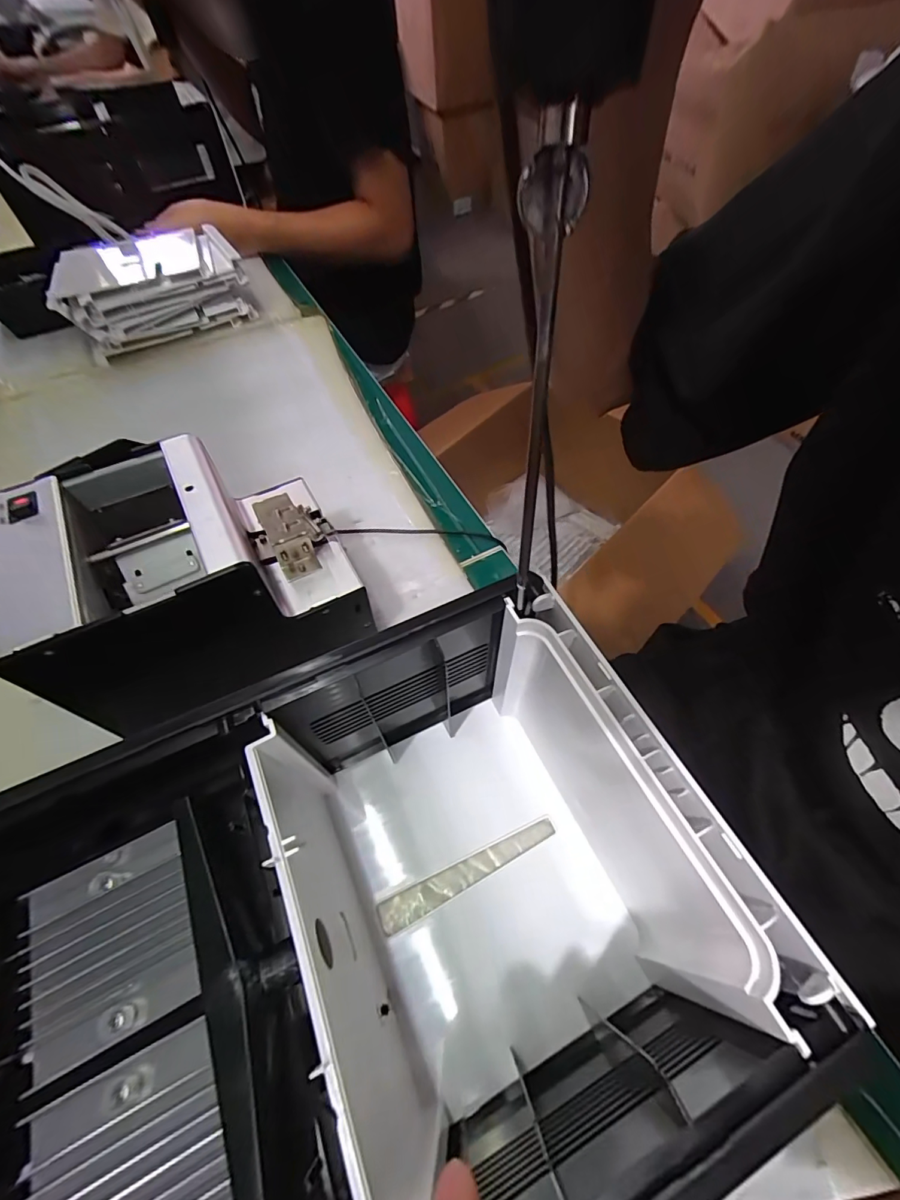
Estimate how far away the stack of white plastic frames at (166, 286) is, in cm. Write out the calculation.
Edge pixels: (49, 310), (240, 256)
Actual span ≈ 26.1 cm
Apparent span = √((240 − 49)² + (310 − 256)²) = 198 px
Focal length ≈ 470 px
Depth = focal length × actual span / apparent span = 470 × 26.1 / 198 = 62.0 cm
